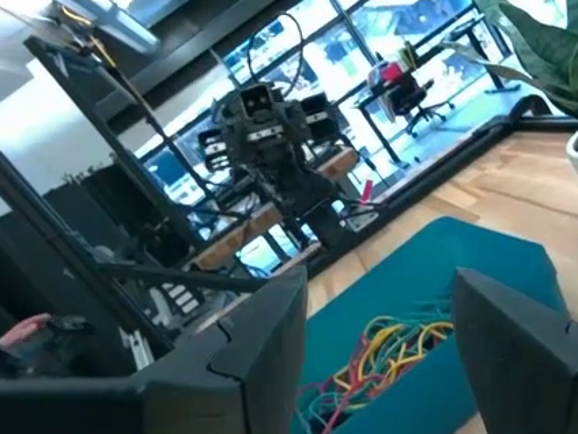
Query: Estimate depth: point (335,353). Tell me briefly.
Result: Roughly 46.3cm.
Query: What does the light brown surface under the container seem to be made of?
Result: Wood
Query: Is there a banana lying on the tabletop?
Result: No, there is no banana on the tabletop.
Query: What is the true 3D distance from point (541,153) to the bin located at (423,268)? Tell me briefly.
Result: Roughly 28.4cm.
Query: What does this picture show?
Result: A tilted view past two dark gripper fingers shows a teal container of colorful, tangled strands on a wooden surface, with black equipment and large windows behind.
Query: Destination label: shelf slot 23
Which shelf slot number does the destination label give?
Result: The label gives shelf slot 23.
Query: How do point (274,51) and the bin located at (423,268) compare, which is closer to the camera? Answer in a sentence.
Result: It's the bin located at (423,268).
